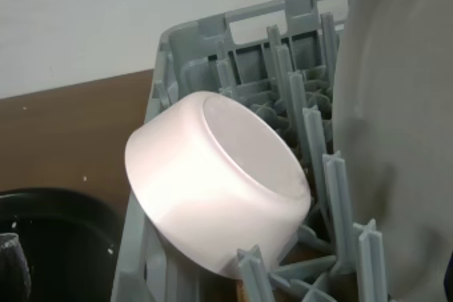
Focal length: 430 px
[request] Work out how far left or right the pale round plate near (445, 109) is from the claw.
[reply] From here, 4.2 inches to the right.
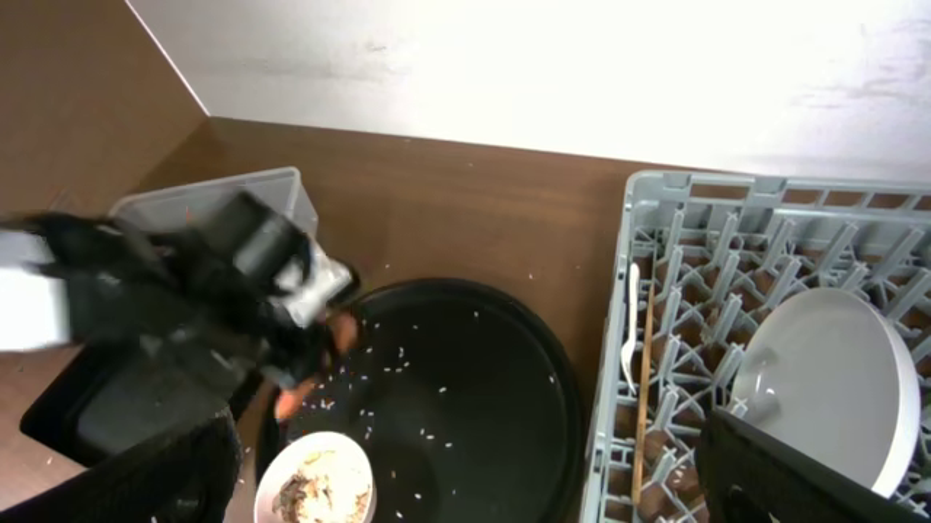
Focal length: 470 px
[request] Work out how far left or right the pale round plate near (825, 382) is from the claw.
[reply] From here, 11.2 inches to the right.
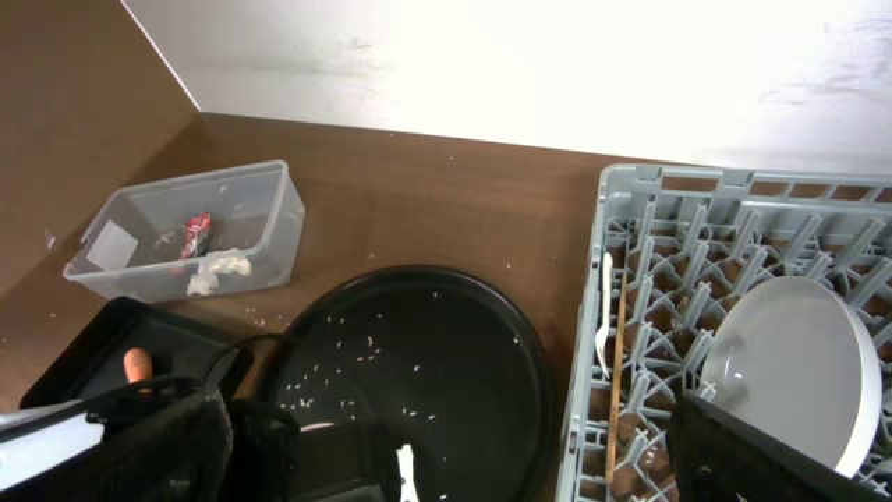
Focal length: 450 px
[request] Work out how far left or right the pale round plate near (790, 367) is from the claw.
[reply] From here, 11.2 inches to the right.
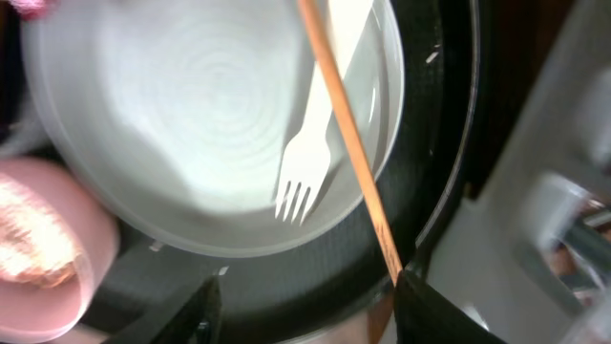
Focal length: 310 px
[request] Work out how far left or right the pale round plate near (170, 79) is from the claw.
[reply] From here, 3.0 inches to the left.
